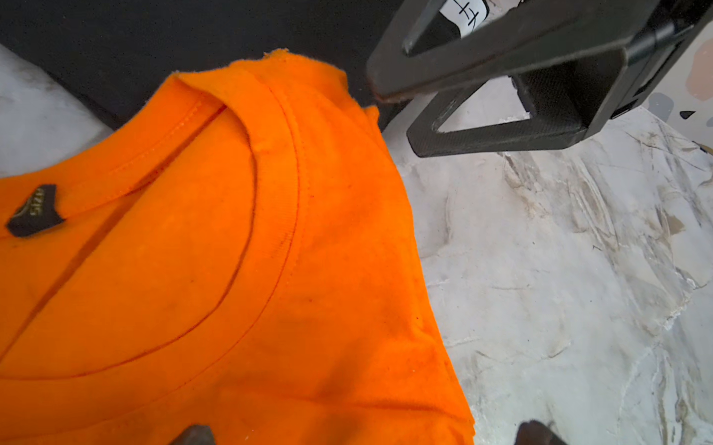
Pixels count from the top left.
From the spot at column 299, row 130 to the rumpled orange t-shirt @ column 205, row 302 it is 2.8 in.
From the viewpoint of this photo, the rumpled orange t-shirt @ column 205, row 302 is 5.0 in away.
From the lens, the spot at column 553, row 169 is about 9.7 in away.
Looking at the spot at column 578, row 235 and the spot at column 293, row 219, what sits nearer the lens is the spot at column 293, row 219.
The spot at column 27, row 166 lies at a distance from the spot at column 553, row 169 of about 11.9 in.
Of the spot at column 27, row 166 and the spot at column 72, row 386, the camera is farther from the spot at column 27, row 166.
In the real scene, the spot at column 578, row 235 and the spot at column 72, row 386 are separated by 10.9 in, point to point.
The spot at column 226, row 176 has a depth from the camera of 5.3 in.
